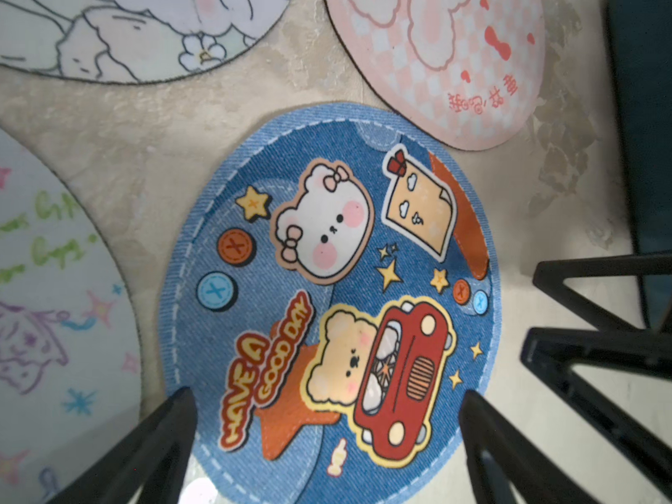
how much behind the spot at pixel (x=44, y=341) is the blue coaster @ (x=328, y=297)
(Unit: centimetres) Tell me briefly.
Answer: It's 4.0 cm deeper.
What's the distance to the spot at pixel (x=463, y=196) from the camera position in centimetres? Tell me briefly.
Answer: I'd estimate 16.1 cm.
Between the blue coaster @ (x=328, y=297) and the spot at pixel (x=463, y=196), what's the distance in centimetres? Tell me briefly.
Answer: It comes to 9.8 cm.
